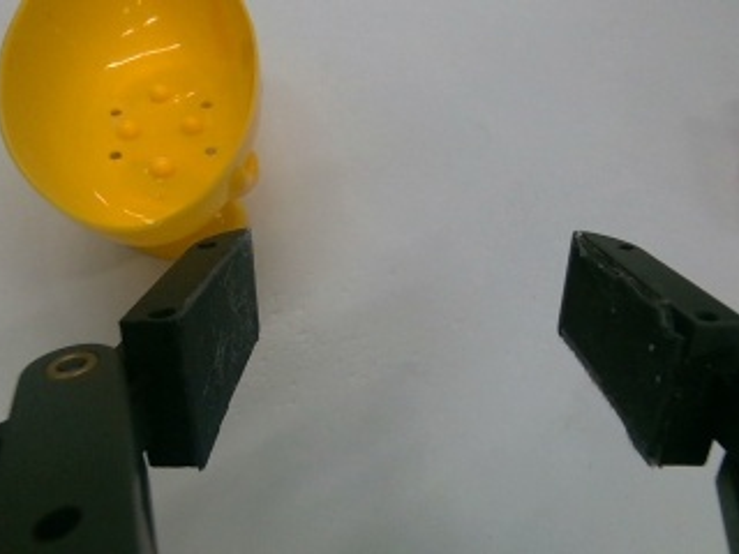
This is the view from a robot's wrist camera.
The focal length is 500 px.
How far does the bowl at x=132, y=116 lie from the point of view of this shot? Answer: Roughly 0.185 m.
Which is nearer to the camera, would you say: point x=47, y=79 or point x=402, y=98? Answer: Point x=47, y=79 is closer.
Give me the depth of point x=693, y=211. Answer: That's 0.231 m.
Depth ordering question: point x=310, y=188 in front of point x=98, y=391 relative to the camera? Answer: No
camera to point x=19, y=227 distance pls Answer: It's about 0.182 m away.
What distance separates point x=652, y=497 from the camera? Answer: Depth: 0.164 m.
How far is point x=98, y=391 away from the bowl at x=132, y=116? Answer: Just about 0.147 m.
